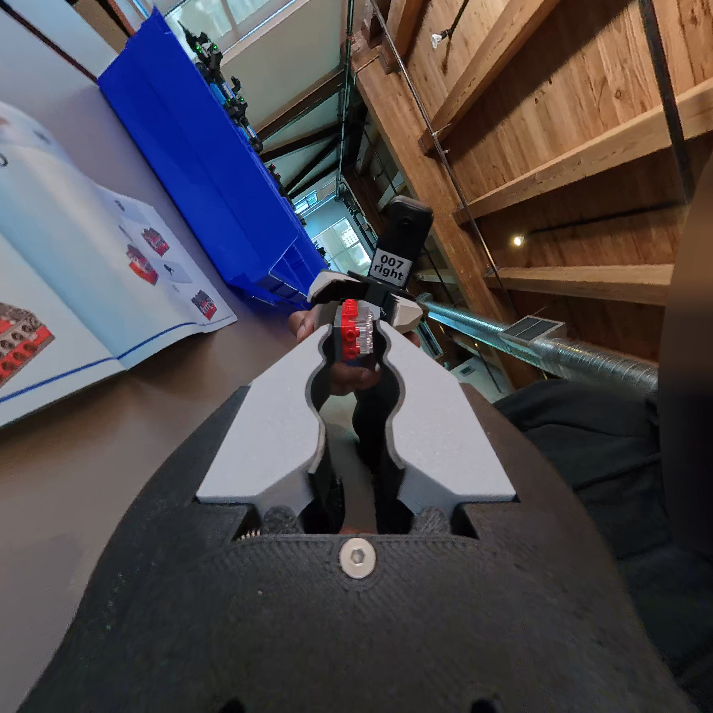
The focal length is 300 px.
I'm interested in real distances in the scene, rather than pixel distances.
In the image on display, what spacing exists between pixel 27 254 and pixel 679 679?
405mm

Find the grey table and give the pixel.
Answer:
[116, 443]

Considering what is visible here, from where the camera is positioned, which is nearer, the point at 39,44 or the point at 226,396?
the point at 226,396

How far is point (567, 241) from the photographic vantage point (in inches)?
137.67

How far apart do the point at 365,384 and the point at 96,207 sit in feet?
0.73

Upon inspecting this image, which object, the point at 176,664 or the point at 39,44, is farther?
the point at 39,44

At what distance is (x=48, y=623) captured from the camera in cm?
8.0

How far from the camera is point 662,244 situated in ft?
8.45

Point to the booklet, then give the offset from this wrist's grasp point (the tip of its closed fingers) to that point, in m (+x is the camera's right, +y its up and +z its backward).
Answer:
[77, 270], offset (-0.128, 0.023, 0.016)

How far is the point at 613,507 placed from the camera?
10.34 inches

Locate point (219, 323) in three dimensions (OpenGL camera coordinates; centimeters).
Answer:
(-12.5, 3.0, -27.3)

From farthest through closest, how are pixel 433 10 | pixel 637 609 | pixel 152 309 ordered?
pixel 433 10, pixel 637 609, pixel 152 309

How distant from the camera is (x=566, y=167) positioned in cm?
262.0

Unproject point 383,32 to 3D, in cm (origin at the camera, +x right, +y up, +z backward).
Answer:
(36.7, 448.9, -414.0)

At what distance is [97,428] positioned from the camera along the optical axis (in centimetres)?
12.0

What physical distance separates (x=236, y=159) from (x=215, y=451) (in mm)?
353

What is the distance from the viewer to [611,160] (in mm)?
2265

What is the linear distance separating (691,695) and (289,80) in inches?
235.57

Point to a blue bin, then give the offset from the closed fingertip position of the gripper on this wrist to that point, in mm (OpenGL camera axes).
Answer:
(193,154), offset (-179, 205, -175)

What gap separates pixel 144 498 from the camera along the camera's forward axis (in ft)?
0.21
